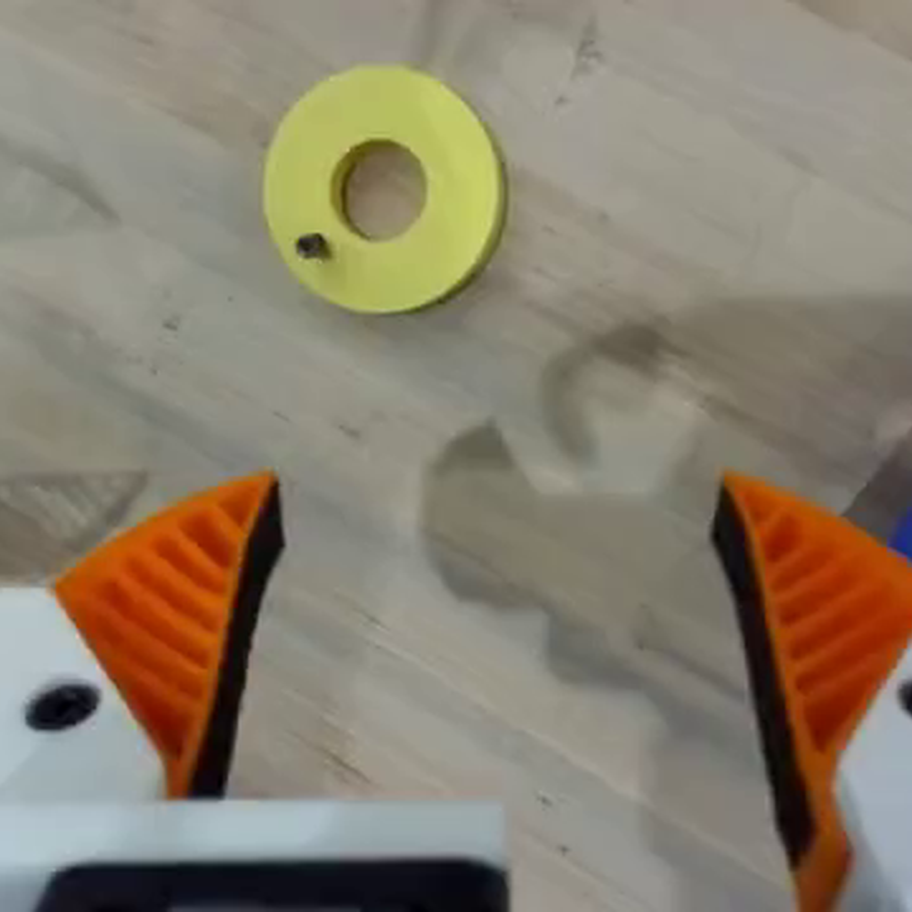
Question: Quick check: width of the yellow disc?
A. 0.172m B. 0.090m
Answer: B.

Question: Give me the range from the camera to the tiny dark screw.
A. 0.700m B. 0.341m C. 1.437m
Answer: B.

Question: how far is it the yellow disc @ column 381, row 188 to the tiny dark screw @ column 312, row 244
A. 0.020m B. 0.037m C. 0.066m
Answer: B.

